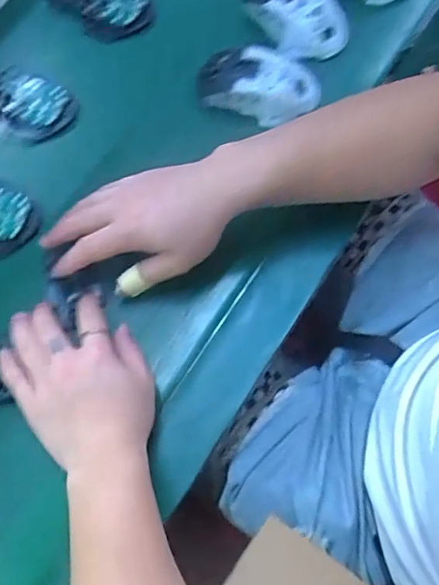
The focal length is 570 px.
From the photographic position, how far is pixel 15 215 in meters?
0.53

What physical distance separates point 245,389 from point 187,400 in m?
0.05

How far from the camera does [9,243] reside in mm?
523

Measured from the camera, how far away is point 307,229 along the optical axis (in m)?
0.52

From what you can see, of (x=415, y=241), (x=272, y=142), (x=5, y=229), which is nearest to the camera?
(x=272, y=142)

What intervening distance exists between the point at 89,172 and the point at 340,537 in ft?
1.35

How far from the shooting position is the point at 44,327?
1.487 feet

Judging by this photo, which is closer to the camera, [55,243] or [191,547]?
[55,243]

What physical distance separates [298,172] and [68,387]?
24.5 centimetres

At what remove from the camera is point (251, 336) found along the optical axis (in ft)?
1.64

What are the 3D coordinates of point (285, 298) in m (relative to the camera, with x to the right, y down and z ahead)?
(0.058, 0.006, 0.507)

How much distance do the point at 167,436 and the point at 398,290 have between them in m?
0.28

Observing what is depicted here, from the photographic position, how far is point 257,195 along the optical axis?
1.513 ft

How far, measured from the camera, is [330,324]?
0.63 metres

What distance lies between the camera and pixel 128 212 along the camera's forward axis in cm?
45.4

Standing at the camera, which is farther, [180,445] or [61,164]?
[61,164]

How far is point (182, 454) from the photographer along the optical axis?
468mm

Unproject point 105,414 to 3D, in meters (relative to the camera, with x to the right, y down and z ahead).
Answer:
(-0.083, 0.089, 0.411)

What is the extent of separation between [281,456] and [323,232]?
20.9 centimetres

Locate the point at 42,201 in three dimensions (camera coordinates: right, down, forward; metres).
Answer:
(-0.168, -0.086, 0.540)

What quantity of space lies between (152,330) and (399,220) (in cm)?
28.7

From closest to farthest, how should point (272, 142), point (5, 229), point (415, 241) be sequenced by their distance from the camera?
point (272, 142)
point (5, 229)
point (415, 241)
